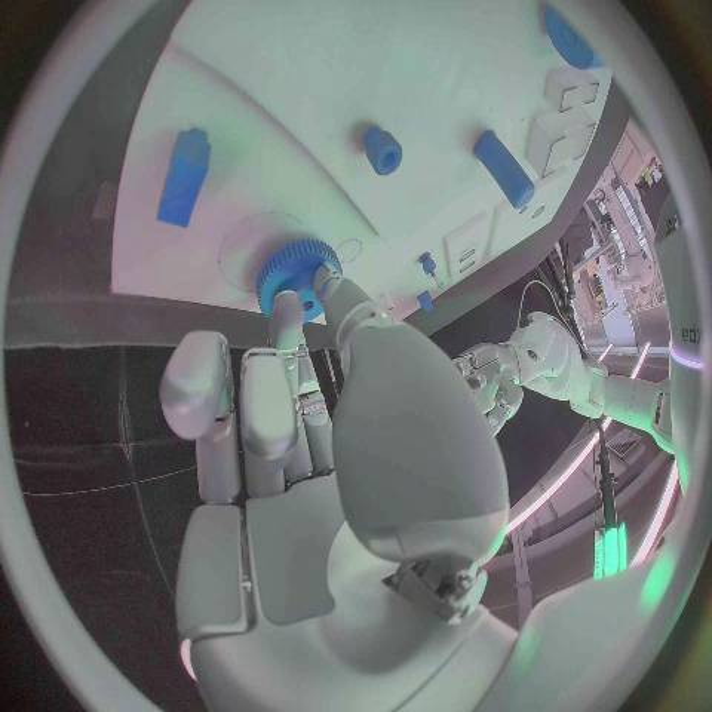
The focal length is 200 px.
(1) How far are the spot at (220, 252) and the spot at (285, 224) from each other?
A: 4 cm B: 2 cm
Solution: A
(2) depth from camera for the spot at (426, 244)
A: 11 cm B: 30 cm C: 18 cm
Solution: C
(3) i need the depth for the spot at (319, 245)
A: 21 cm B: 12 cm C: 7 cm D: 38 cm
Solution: B
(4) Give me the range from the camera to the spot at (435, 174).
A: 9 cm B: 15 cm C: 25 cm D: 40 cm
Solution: A
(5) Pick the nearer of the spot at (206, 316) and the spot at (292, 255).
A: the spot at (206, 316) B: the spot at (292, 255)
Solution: B
